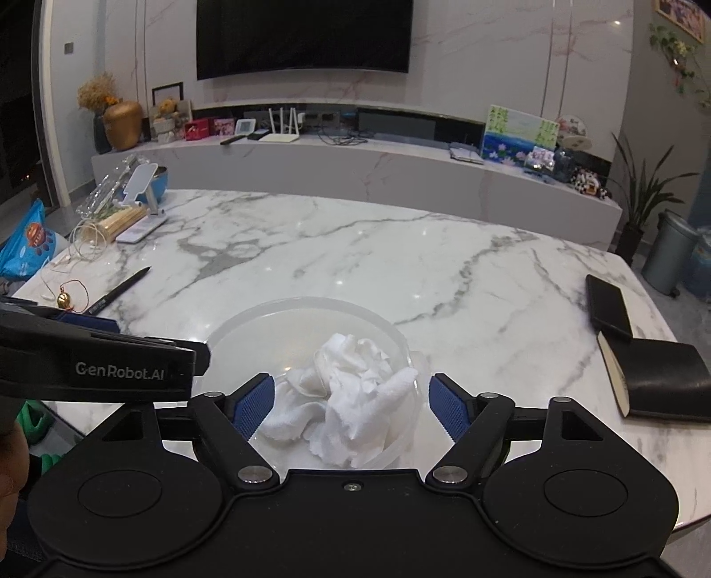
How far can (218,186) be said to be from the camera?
5.389ft

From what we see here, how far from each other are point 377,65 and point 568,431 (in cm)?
165.4

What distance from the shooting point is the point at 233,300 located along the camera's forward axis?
38.0 centimetres

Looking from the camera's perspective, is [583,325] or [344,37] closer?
[583,325]

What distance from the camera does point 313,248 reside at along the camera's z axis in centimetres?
48.1

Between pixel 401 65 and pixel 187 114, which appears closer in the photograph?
pixel 401 65

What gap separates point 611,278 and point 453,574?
634mm

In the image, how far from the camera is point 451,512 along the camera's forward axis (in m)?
0.05

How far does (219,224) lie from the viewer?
54.1 cm

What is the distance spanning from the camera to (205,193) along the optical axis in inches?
26.42

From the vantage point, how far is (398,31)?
1.15m

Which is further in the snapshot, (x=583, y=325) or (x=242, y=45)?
(x=242, y=45)

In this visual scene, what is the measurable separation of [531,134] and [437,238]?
129.7 centimetres

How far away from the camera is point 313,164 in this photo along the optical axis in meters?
1.49

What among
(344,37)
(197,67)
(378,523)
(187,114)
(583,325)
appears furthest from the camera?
(187,114)

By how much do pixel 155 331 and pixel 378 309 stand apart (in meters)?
0.26

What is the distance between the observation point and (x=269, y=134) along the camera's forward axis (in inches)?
63.36

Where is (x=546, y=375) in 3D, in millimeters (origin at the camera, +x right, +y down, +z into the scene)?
(200, 81, 297)

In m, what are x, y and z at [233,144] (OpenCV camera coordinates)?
(-0.612, -0.784, 1.497)

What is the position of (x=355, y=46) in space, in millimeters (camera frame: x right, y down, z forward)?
(10, -1181, 1240)

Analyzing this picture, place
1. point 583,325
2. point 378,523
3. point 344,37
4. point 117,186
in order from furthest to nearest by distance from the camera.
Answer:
point 344,37, point 117,186, point 583,325, point 378,523

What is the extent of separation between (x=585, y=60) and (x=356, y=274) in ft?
5.63

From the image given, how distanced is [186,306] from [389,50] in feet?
4.87
